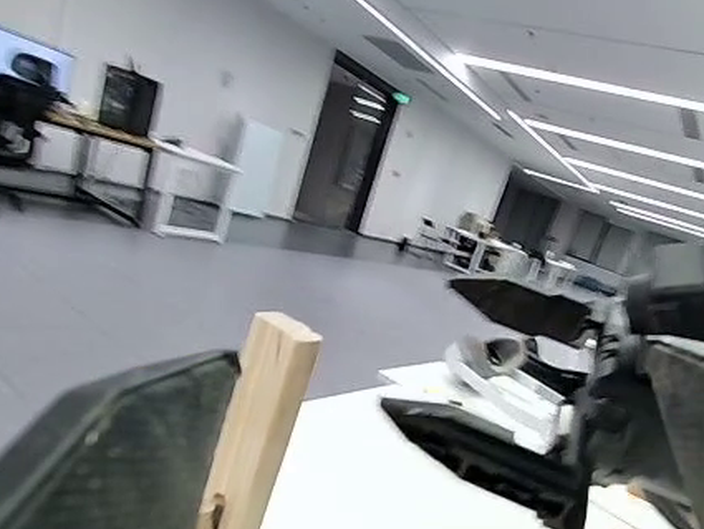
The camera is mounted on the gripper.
Input: Which one's nearer, pixel (696, 392) or pixel (406, 412)?
Output: pixel (696, 392)
Input: Say the depth of pixel (184, 363). Answer in inches. Just the number.
Output: 3.3
Input: Under 4 in from the camera, pixel (462, 448)?
Output: No.
Input: Need depth of pixel (492, 383) from the camera. Answer in inches. Just the number.
Output: 34.8
Input: Where along the depth axis is pixel (496, 309), counting from the camera in inches? Just the number.
Output: 9.9
Input: Report the depth value at pixel (143, 417). Answer in inches. Just the number.
Output: 2.8
